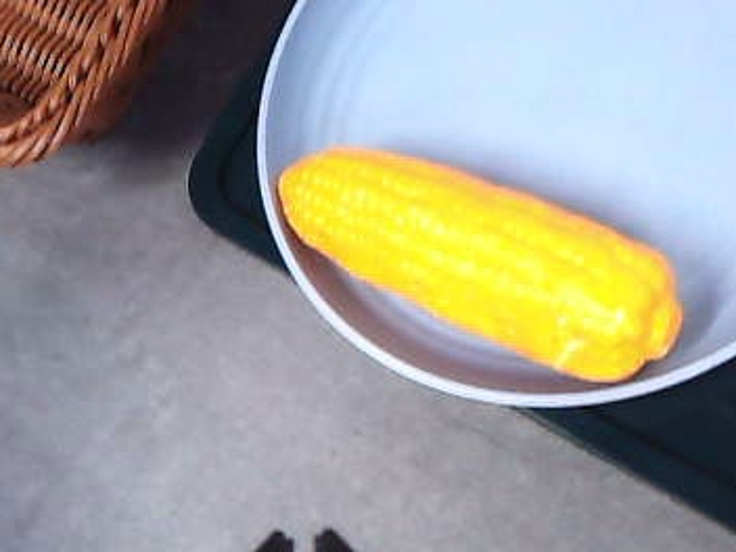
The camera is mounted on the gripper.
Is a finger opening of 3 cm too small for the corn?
yes

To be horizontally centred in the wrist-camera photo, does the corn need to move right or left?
left

